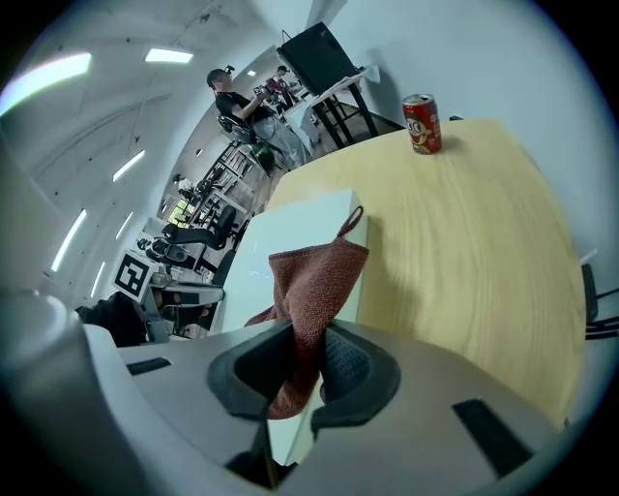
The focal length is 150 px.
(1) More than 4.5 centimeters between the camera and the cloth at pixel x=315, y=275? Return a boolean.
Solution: true
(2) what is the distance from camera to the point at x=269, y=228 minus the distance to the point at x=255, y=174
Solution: -325.7 centimeters
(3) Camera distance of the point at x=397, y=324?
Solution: 12.3 centimeters
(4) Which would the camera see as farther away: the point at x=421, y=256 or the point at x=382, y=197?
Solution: the point at x=382, y=197
